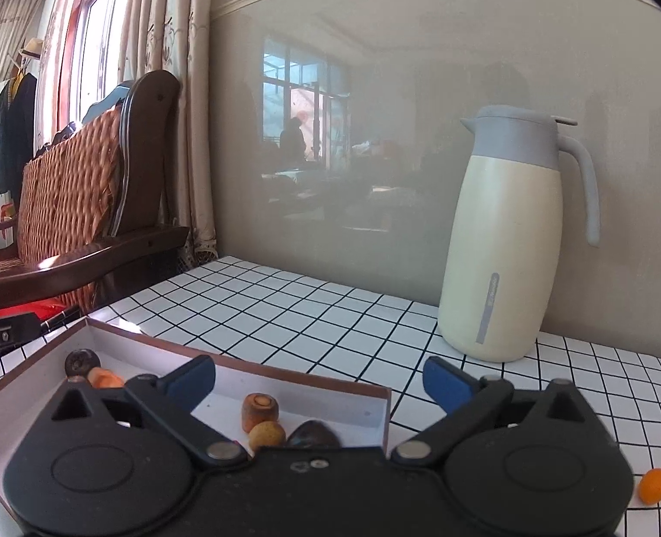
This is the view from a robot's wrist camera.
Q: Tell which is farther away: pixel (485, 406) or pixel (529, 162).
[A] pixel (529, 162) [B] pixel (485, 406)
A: [A] pixel (529, 162)
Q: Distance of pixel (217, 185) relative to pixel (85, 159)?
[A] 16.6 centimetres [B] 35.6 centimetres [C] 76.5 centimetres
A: [B] 35.6 centimetres
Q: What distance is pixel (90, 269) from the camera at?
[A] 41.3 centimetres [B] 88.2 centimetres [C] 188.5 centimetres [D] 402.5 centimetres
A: [A] 41.3 centimetres
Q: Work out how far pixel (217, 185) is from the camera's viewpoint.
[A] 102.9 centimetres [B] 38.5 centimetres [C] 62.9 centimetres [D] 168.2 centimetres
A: [C] 62.9 centimetres
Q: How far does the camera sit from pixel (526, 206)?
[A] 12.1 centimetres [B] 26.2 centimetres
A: [B] 26.2 centimetres
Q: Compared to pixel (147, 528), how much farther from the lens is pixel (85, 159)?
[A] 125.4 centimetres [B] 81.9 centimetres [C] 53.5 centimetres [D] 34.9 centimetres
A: [C] 53.5 centimetres
